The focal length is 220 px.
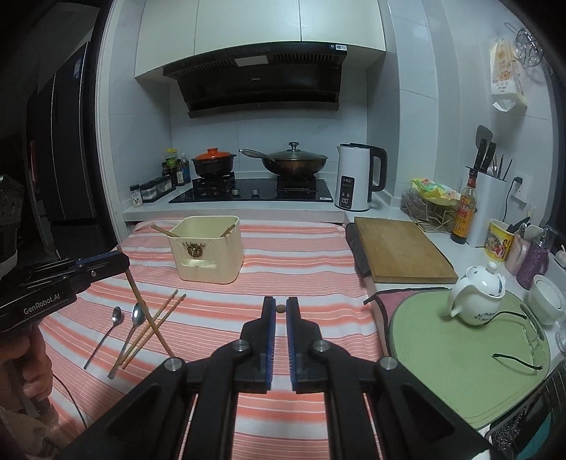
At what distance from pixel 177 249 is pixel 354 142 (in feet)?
3.722

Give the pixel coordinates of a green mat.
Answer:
[460,354]

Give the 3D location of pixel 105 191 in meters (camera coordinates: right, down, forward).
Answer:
(-0.807, -0.245, 0.748)

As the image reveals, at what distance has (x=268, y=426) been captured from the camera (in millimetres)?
220

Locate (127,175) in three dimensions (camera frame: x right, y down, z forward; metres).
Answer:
(-0.768, -0.347, 0.862)

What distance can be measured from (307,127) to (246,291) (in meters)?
1.052

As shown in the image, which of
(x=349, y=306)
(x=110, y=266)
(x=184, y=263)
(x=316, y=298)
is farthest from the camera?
(x=184, y=263)

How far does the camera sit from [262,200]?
87.8 centimetres

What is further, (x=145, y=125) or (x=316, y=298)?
(x=145, y=125)

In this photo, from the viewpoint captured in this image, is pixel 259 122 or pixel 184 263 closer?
pixel 184 263

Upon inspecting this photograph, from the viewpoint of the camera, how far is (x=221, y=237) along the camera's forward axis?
17.62 inches

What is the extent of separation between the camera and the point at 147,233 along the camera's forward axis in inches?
29.88

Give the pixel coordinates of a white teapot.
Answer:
(477, 293)

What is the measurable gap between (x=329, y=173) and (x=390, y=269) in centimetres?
97.8

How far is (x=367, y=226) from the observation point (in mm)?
583

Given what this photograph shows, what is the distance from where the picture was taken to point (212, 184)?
1.038m

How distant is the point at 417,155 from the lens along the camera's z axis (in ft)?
2.279

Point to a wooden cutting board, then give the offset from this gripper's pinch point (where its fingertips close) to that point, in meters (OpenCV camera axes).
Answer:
(399, 251), offset (0.286, -0.020, 0.333)

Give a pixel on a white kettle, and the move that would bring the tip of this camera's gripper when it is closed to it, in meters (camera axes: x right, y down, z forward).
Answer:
(357, 177), offset (0.269, -0.270, 0.567)

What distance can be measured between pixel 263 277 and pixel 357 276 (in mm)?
226

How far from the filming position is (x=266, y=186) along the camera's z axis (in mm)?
1086
